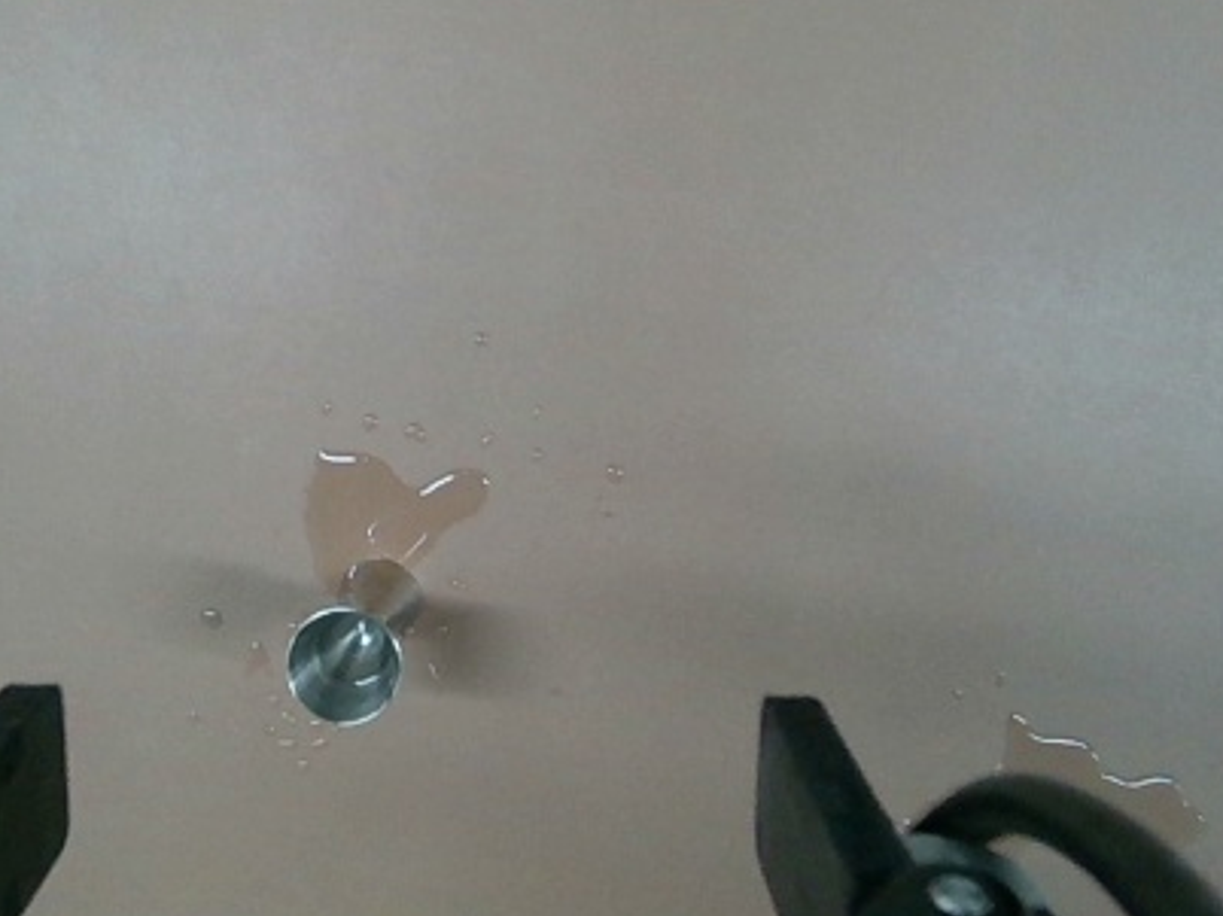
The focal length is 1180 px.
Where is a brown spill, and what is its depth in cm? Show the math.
Pixel: (1151, 798)
Edge pixels: (1006, 739), (1204, 825)
Span in the image = √((1204 − 1006)² + (825 − 739)²) = 216 px
Physical span ≈ 10.9 cm
Distance = focal length × physical span / span in the image = 1180 × 10.9 / 216 = 59.5 cm
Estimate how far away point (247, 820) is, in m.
0.60
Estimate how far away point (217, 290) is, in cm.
60.0
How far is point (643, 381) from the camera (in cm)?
59.5
